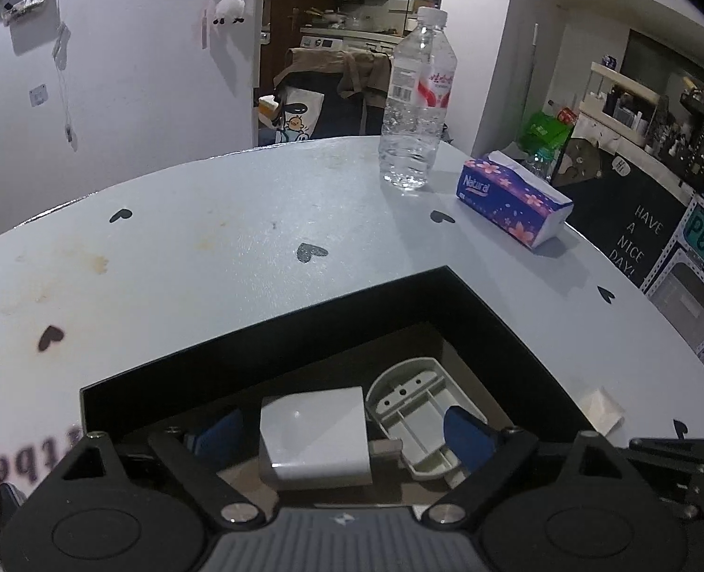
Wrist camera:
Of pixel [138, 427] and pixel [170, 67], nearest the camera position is pixel [138, 427].
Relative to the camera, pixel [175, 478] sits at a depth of 64 millimetres.
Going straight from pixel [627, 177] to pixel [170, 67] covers 1603 millimetres.
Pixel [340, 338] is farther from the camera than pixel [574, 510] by 131 millimetres.
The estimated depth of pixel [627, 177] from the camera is 1009 millimetres.
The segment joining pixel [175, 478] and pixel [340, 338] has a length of 122 millimetres.
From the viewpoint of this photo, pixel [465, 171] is 376 millimetres away.
